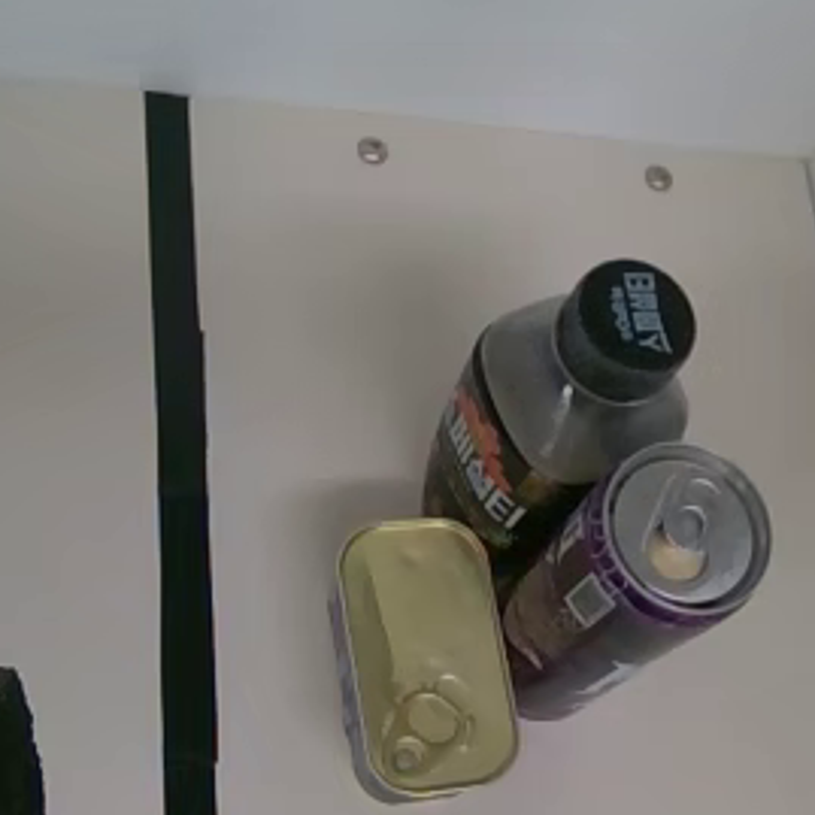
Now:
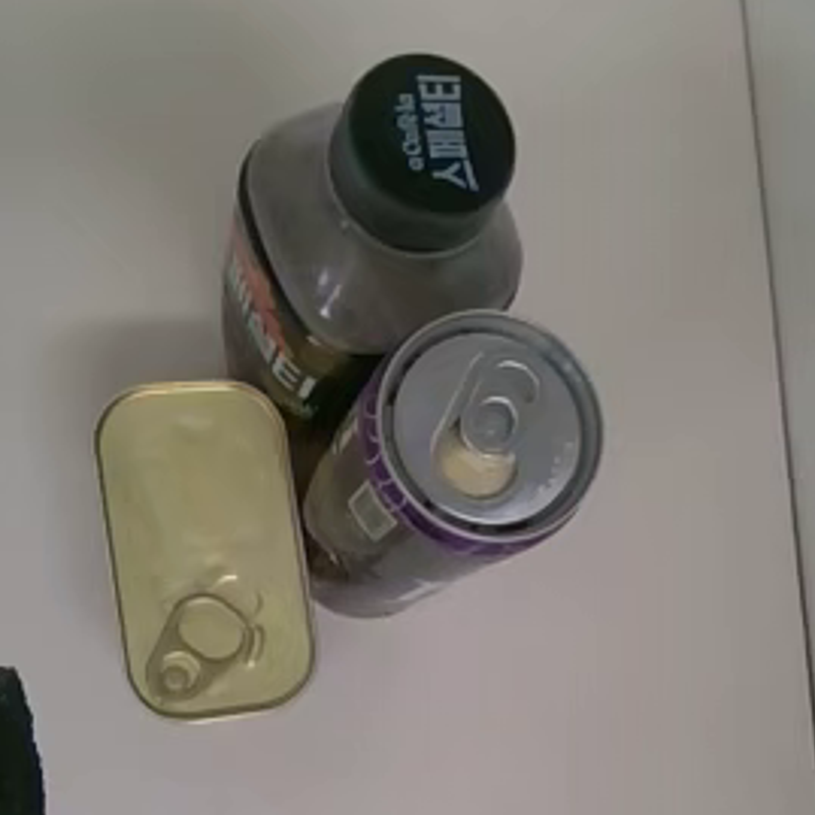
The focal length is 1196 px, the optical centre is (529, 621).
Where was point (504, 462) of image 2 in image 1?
[697, 555]
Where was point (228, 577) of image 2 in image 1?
[445, 676]
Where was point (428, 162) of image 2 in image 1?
[635, 334]
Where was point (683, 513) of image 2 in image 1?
[800, 633]
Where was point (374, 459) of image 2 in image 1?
[600, 553]
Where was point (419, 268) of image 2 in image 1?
[623, 413]
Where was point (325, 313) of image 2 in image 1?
[545, 452]
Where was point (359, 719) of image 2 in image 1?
[539, 807]
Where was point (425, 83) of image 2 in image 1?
[629, 279]
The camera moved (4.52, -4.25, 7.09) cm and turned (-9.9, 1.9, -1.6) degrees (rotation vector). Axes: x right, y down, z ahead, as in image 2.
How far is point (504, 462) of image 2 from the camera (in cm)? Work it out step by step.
In image 1: (697, 555)
Lens distortion: small
With the camera's turn undone = (697, 555) rotated by (9.9, -1.9, 1.6) degrees = (665, 349)
Disparity in x = 665 − 504 = 161 px
Pixels from centre = 665 − 529 = 136 px
Depth = (focal length × move right − pixels from centre × move ahead) ÷ disparity = (1196 × 4.52 − 136 × 7.09) ÷ 161 = (5405.92 − 964.24) ÷ 161 = 4441.68 ÷ 161 = 27.6 cm
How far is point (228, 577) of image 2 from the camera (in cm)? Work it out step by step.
In image 1: (445, 676)
Lens distortion: small
With the camera's turn undone = (445, 676) rotated by (9.9, -1.9, 1.6) degrees = (406, 465)
Disparity in x = 406 − 228 = 178 px
Pixels from centre = 406 − 529 = -123 px
Depth = (focal length × move right − pixels from centre × move ahead) ÷ disparity = (1196 × 4.52 − (-123) × 7.09) ÷ 178 = (5405.92 − (-872.07)) ÷ 178 = 6277.99 ÷ 178 = 35.3 cm
